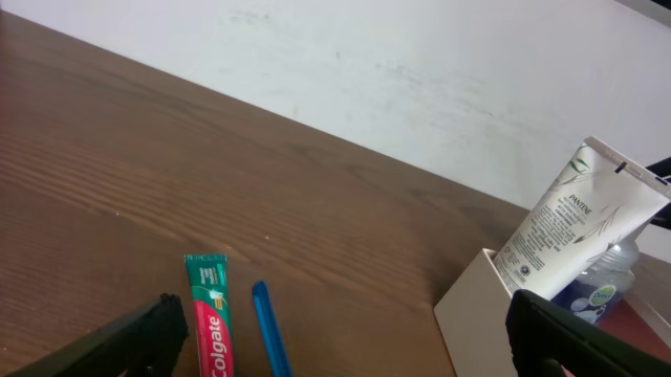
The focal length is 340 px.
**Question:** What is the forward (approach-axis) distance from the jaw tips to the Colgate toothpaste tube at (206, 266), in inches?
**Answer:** 6.1 inches.

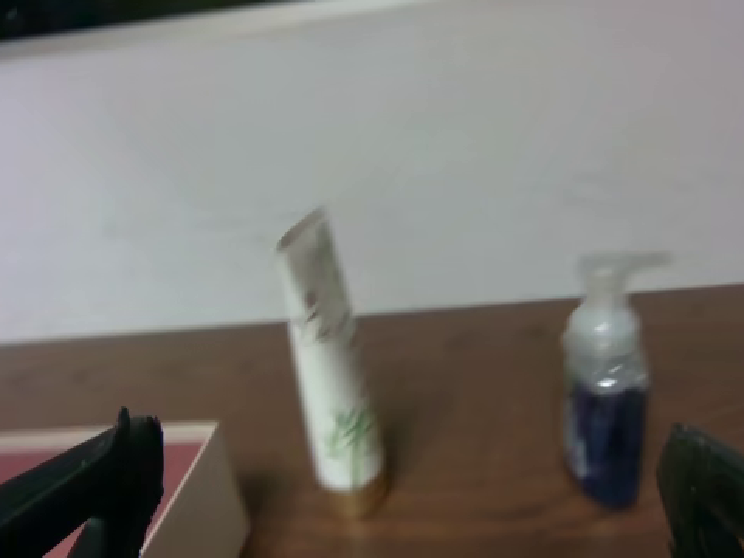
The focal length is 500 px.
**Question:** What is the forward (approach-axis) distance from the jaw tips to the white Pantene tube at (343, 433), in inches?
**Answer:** 7.3 inches.

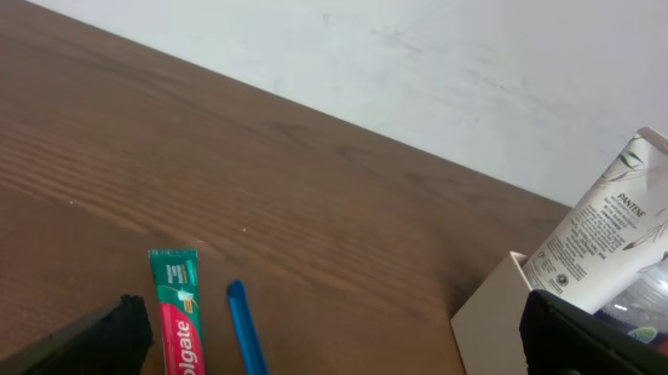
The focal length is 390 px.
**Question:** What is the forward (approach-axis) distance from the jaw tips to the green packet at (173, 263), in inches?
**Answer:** 6.1 inches.

